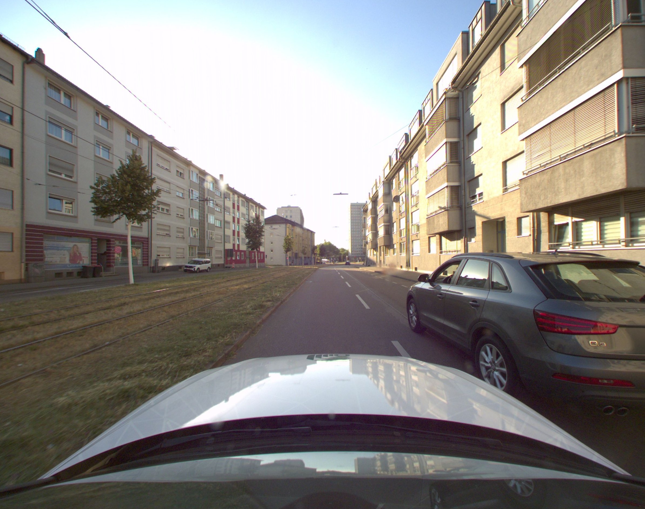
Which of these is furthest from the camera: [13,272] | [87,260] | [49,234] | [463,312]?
[87,260]

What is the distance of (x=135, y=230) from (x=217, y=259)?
62.3ft

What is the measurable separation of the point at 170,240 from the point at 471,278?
37.7m

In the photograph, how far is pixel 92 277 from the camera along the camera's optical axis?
75.2 feet

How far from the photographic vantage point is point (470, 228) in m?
15.2

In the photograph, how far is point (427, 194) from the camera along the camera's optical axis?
1931cm

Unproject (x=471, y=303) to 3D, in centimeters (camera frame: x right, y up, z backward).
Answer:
(178, -58, -313)

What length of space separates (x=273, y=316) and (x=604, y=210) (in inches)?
402

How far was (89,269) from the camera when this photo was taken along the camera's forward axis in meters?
22.4

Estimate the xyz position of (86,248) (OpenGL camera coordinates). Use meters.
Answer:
(-20.41, 0.51, -22.92)

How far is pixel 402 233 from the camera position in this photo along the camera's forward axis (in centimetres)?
2919

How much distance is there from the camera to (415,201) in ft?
80.0

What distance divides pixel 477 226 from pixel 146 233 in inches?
1279

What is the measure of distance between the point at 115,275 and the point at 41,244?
249 inches

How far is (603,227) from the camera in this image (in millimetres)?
7933

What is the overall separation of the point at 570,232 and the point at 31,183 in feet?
101

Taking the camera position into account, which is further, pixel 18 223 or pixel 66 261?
pixel 66 261

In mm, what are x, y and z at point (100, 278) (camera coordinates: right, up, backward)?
(-19058, -2028, -22756)

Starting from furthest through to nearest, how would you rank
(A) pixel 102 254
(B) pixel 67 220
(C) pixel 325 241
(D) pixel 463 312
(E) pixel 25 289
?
(C) pixel 325 241 → (A) pixel 102 254 → (B) pixel 67 220 → (E) pixel 25 289 → (D) pixel 463 312

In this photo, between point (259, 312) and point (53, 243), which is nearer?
point (259, 312)

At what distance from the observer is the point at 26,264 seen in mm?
18275

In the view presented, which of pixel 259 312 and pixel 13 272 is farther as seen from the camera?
pixel 13 272

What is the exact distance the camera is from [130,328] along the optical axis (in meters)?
5.85
